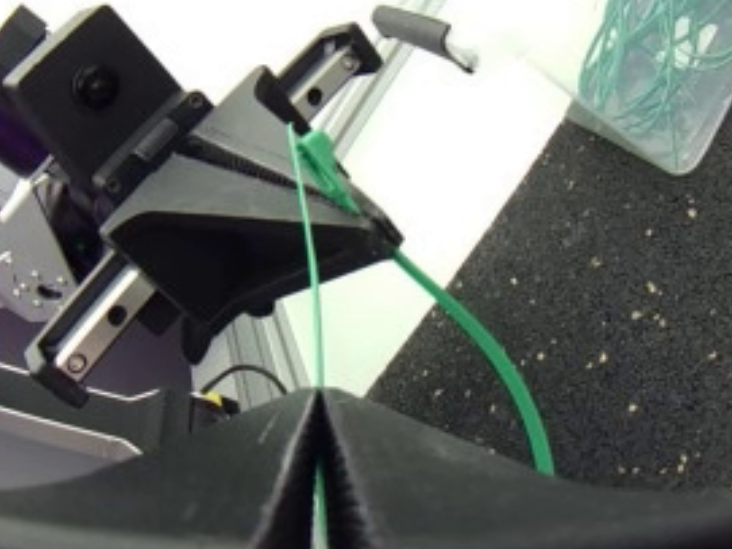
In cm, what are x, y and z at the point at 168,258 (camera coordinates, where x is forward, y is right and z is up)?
(16.6, -5.5, 0.4)

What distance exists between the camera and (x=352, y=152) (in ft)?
2.537

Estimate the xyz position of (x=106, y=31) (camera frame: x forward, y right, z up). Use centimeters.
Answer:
(17.7, -8.4, 7.9)

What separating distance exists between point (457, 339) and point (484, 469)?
1.323 ft

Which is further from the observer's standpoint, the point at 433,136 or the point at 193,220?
the point at 433,136

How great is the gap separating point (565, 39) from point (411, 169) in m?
0.387

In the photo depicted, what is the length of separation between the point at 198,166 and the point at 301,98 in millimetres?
58

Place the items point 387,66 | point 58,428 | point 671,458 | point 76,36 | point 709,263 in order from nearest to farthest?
point 76,36, point 671,458, point 709,263, point 58,428, point 387,66

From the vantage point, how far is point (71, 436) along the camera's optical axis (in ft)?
1.443

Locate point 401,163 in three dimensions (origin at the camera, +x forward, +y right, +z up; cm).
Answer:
(65.6, 3.8, 11.9)

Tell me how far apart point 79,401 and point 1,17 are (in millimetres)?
664

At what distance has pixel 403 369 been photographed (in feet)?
1.641

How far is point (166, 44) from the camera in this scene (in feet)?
2.281

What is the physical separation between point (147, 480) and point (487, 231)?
44.3 cm

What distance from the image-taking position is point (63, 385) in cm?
16.9

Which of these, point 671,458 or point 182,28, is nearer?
point 671,458

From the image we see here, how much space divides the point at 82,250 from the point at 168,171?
118mm

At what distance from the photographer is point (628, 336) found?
1.103 feet

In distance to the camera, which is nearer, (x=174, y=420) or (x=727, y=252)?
(x=727, y=252)

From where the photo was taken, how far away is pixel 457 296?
0.481 metres

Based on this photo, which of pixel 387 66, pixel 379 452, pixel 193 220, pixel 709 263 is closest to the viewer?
pixel 379 452

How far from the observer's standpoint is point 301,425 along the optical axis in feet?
0.281

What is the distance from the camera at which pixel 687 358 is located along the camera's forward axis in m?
0.298
